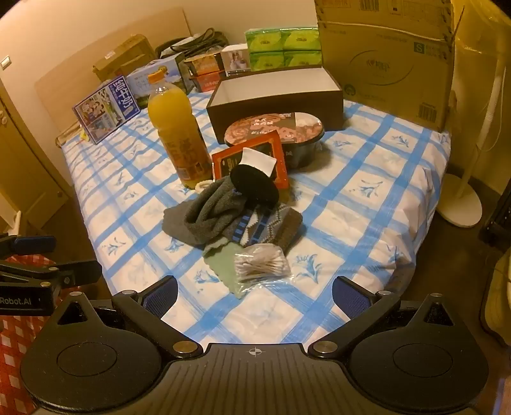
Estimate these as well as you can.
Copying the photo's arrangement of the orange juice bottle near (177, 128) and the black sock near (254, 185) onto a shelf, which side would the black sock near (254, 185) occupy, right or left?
right

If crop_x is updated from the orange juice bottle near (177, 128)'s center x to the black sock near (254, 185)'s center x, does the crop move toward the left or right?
right

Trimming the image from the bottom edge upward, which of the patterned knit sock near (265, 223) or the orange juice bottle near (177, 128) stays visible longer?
the orange juice bottle

